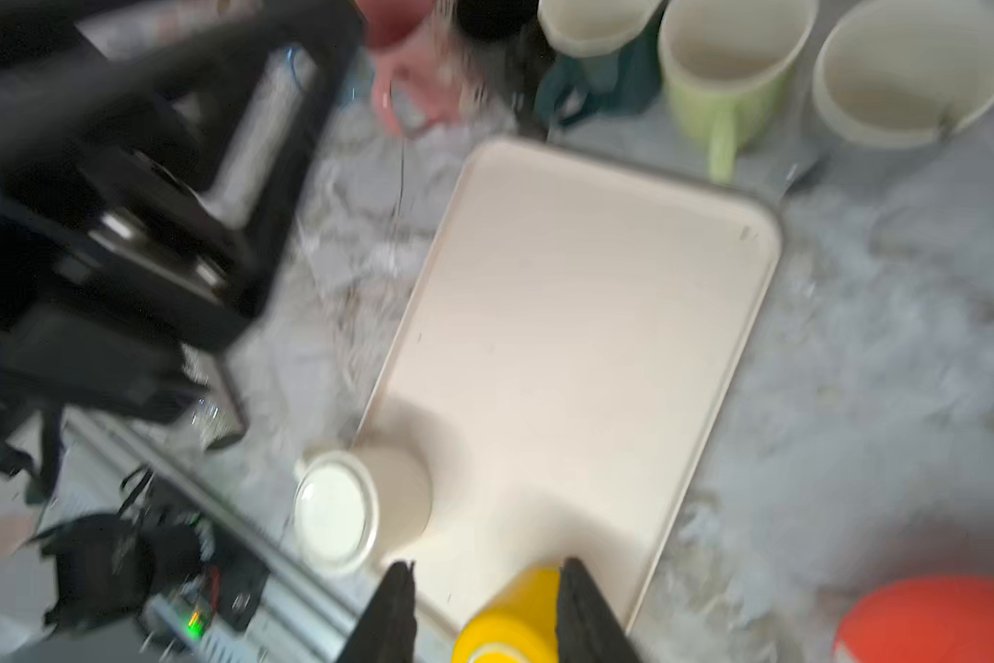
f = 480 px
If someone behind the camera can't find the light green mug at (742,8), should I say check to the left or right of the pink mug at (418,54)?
Right.
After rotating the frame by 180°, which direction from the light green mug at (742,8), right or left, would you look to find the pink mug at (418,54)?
Right.
